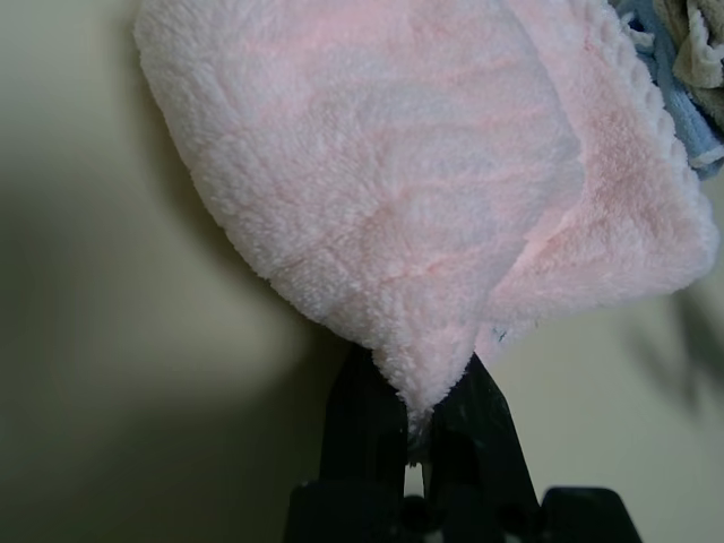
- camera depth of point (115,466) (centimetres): 9
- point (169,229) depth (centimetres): 10
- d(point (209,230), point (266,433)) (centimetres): 5
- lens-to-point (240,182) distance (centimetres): 8
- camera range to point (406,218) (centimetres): 9
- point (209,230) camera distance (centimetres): 11
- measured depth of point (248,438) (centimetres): 10
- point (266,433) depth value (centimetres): 11
